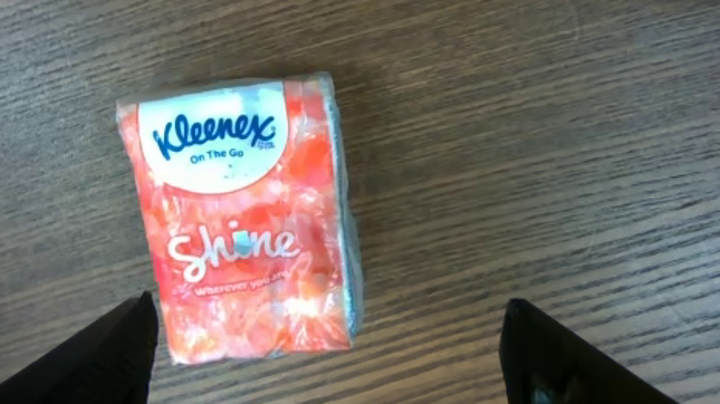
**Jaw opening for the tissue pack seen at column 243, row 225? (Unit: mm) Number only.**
53

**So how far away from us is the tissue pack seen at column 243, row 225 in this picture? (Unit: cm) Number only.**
12.7

